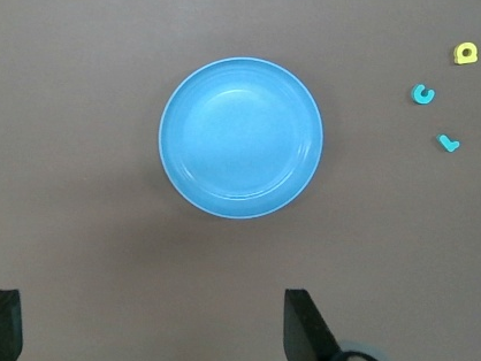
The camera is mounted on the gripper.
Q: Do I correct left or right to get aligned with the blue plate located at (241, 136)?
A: Should be right.
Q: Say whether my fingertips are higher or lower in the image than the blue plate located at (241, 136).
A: In the image, the fingertips appear lower than the blue plate located at (241, 136).
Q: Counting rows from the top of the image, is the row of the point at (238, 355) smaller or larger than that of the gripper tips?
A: The row number is larger for the point at (238, 355).
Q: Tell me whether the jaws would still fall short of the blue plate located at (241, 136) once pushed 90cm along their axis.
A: no
